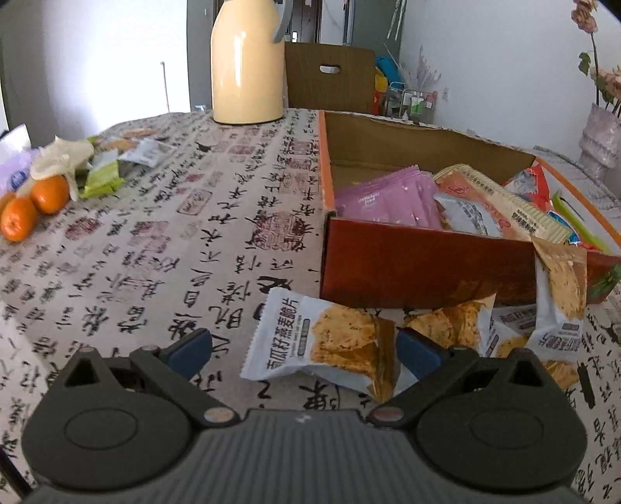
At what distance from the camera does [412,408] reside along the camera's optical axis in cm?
6.1

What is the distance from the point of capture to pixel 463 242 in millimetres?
138

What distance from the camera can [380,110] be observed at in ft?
5.83

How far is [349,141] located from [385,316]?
0.749 feet

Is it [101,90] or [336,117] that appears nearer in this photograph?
[336,117]

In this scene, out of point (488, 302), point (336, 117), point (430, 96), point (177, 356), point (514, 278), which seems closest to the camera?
point (177, 356)

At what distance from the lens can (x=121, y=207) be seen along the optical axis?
0.868ft

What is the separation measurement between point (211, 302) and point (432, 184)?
17.7cm

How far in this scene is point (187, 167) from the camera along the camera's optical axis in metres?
0.33

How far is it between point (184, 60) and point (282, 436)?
9.238ft

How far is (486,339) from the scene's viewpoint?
124 mm

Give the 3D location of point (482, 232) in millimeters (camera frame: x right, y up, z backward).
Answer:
(112, 17, -159)

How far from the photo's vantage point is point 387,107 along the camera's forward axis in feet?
6.53

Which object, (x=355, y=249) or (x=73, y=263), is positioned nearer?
(x=355, y=249)

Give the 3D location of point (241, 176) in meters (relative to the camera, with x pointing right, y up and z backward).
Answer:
(-0.073, 0.095, -0.317)

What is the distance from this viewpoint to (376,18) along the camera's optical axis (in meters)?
2.03

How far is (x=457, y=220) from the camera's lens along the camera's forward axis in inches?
6.63

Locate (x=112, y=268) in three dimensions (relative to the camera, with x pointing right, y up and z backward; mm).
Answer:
(-156, -7, -197)

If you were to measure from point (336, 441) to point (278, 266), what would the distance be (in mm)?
164

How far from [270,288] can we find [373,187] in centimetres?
10.4

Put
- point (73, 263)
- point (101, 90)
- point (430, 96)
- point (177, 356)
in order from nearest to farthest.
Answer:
point (177, 356), point (73, 263), point (430, 96), point (101, 90)

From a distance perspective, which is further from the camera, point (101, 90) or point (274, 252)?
point (101, 90)

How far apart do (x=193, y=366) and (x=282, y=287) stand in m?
0.09
